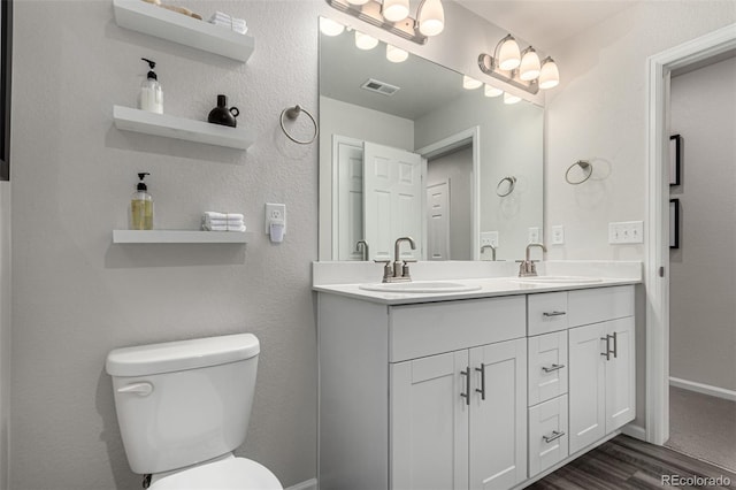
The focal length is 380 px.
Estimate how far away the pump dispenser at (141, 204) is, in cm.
118.5
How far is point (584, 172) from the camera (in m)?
2.316
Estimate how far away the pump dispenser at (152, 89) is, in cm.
119.5
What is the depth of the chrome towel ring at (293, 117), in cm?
150.5
